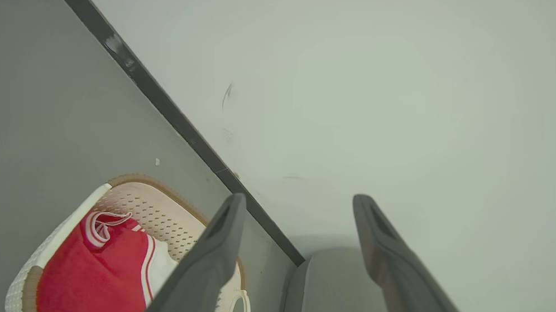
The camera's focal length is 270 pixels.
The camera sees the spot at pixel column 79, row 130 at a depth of 49 cm.
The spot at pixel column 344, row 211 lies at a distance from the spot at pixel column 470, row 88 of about 42 cm.
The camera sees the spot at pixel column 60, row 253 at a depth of 33 cm.
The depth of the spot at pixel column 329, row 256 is 75 cm.
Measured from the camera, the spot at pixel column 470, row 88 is 48 cm away.
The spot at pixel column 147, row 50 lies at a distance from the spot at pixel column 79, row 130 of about 21 cm.
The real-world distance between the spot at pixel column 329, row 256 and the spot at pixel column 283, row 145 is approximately 35 cm.
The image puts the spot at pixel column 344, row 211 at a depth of 73 cm.
